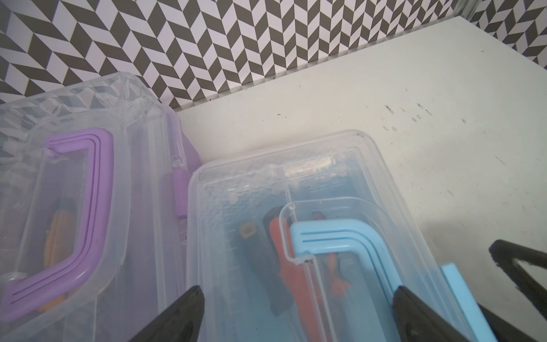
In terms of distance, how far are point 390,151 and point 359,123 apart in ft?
0.22

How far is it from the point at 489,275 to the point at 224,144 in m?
0.38

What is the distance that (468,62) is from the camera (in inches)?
15.18

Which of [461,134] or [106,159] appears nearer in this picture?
[106,159]

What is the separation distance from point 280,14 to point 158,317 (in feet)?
1.38

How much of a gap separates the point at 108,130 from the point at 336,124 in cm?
29.5

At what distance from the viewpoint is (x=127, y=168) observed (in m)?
0.14

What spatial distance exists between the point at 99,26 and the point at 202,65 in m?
0.14

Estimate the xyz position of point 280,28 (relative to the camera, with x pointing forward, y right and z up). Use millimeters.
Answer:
(358, -4, 261)

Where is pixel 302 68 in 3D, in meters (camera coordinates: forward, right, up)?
(0.412, 0.042, 0.219)

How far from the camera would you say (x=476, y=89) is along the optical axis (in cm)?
34.9

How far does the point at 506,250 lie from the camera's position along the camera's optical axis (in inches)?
6.55

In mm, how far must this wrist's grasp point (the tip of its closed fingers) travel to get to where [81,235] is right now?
122

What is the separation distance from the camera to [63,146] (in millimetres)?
150

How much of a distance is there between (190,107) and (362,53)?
379 mm

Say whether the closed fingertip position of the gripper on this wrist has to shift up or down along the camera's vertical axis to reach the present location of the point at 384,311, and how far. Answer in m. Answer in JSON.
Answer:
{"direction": "down", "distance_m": 0.021}

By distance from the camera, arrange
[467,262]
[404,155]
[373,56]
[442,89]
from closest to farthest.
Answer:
[467,262], [404,155], [442,89], [373,56]

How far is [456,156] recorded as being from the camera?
0.29 m

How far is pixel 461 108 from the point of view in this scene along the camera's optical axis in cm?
32.9

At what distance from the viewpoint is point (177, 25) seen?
30.0cm

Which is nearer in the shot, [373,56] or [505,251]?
[505,251]

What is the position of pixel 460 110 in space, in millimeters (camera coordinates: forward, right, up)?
(327, 303, 107)

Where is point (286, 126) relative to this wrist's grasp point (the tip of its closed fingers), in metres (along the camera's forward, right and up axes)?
(0.238, 0.007, 0.134)

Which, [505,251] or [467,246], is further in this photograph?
[467,246]

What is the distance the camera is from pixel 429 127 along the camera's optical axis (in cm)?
31.3

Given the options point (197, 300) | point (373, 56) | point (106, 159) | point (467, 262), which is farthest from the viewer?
point (373, 56)

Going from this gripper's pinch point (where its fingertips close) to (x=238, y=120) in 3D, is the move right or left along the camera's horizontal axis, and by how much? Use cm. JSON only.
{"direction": "left", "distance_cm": 7.9}
